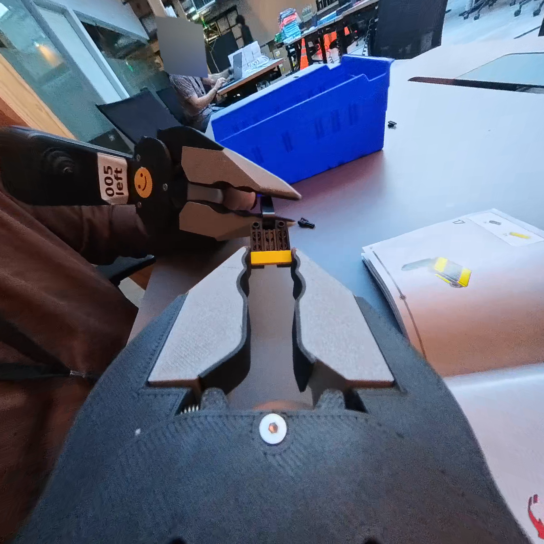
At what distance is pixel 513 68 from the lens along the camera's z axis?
366mm

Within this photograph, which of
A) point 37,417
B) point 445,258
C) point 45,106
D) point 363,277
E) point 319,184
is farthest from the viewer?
point 45,106

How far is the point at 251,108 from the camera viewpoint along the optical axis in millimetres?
458

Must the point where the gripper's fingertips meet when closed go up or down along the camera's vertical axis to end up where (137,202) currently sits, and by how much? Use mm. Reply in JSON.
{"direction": "up", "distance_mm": 50}

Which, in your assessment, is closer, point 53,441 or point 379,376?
point 379,376

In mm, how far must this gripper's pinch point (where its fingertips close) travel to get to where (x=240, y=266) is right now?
44

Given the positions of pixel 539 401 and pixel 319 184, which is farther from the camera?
pixel 319 184

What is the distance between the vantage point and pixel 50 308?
0.260m

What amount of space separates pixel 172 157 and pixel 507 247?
0.245m

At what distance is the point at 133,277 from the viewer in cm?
101.6

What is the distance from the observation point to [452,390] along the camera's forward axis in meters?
0.128

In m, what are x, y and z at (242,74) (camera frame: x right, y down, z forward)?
(-0.337, -2.250, 2.598)

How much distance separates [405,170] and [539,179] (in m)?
0.120

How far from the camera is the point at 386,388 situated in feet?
0.204

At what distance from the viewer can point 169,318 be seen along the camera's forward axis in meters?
0.083

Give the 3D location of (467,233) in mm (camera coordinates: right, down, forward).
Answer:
(142, -28, 166)

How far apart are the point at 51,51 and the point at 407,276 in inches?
207.97

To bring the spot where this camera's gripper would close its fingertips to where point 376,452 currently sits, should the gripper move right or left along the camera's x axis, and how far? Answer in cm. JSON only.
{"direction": "right", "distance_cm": 2.2}

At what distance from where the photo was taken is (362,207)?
10.72 inches

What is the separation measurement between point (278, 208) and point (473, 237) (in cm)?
23.6

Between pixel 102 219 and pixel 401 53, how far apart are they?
1.499 meters

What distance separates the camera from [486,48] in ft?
1.517

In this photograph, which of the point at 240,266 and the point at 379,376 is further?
the point at 240,266

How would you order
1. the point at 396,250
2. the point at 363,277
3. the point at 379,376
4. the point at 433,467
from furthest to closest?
the point at 363,277
the point at 396,250
the point at 379,376
the point at 433,467

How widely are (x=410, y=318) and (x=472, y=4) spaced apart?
6271 millimetres

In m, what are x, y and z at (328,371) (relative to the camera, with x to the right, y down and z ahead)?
(0.016, 0.029, 0.066)

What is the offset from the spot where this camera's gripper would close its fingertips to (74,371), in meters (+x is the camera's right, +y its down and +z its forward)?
(-0.226, 0.128, 0.109)
